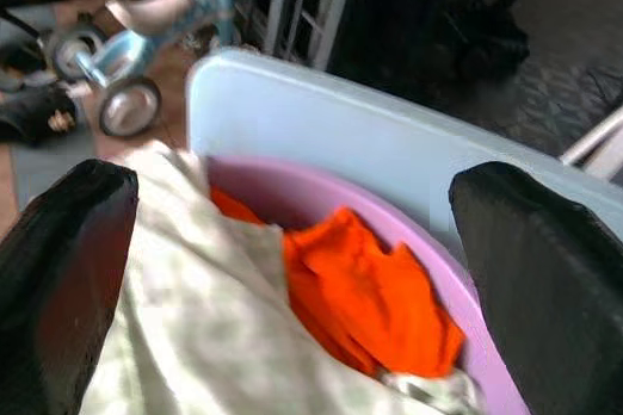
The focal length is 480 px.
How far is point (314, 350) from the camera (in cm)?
29.7
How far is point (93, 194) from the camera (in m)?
0.080
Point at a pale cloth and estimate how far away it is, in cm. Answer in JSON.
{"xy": [199, 347], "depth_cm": 26.7}
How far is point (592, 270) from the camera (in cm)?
6.3
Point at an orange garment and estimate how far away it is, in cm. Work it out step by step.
Pixel: (365, 286)
Opposite edges: (311, 228), (422, 376)
Apparent size = √((422 − 311)² + (376 − 228)²) = 185 px
Actual size ≈ 11.7 cm
Depth = focal length × actual size / apparent size = 480 × 11.7 / 185 = 30.4 cm
